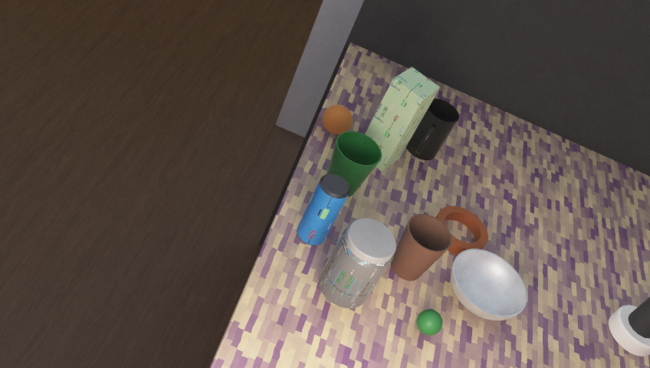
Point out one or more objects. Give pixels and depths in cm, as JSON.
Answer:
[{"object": "mug", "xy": [433, 129], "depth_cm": 139.7}, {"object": "can", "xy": [323, 209], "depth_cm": 113.5}]

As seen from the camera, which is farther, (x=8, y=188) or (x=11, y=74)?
(x=11, y=74)

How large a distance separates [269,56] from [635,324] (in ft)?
6.78

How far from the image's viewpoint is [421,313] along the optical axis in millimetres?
1140

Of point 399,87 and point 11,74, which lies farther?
point 11,74

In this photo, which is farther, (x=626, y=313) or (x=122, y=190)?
(x=122, y=190)

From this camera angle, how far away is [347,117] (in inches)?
55.13

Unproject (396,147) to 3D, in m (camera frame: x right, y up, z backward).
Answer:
(0.141, 0.072, -1.360)

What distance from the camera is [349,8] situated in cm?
230.1

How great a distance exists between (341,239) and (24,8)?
2.13 metres

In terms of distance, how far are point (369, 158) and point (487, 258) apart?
0.942 ft

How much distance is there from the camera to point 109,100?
8.142ft

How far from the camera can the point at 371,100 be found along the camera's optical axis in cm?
155.9

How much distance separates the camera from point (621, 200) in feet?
5.32

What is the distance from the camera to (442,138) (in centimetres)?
143.6

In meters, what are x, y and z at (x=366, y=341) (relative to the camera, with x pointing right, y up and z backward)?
(0.065, -0.251, -1.102)

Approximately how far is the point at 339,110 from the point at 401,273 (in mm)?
374

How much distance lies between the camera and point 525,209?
1475 millimetres
